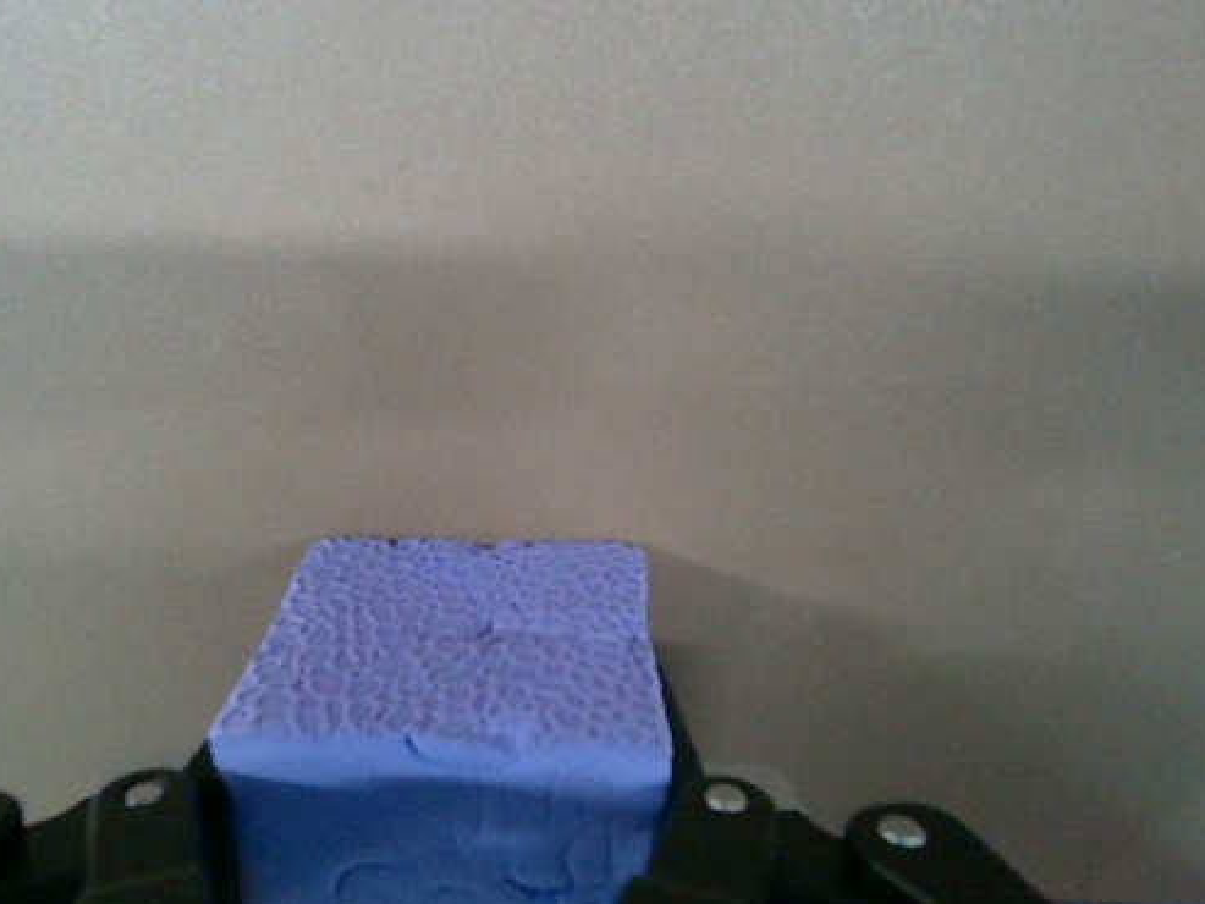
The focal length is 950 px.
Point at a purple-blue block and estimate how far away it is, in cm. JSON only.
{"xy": [443, 748], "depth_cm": 11.0}
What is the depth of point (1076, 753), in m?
0.171
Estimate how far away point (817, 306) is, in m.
0.152
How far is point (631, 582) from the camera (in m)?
0.150
